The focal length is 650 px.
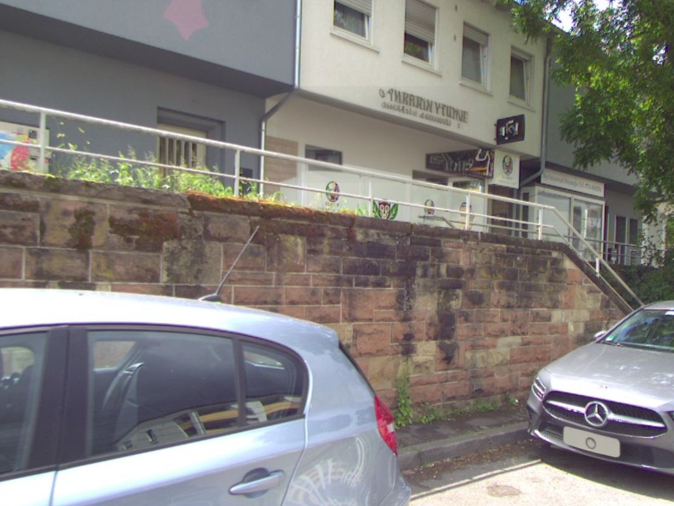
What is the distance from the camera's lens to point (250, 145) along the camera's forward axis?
533 cm

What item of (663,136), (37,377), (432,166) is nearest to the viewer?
(37,377)

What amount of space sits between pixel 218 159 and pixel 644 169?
29.0ft

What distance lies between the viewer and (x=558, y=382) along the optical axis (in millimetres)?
5547

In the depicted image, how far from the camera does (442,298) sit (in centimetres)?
673

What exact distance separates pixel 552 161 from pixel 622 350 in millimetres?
12348

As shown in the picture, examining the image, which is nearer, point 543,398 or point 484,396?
point 543,398

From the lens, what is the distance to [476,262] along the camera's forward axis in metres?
7.12

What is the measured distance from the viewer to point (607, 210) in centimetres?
2051

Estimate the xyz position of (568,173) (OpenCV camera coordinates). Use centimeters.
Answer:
(640, -210, 1868)

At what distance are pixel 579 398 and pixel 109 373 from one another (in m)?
3.99

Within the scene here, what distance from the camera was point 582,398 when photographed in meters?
5.58

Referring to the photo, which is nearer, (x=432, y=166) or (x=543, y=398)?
(x=543, y=398)

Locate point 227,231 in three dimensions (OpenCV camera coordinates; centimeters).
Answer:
(-83, -16, 493)

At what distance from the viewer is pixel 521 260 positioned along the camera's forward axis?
7.72 metres

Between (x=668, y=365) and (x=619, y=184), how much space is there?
17.5 metres

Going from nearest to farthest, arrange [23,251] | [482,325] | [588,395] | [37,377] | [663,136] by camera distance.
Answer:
[37,377] → [23,251] → [588,395] → [482,325] → [663,136]

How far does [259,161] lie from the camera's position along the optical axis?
1151cm

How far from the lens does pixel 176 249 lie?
464 cm

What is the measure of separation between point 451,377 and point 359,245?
6.13 feet

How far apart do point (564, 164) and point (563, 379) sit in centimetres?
1367

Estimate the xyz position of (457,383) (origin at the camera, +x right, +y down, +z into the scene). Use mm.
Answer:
(1270, 1331, 6882)

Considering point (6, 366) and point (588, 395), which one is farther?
point (588, 395)
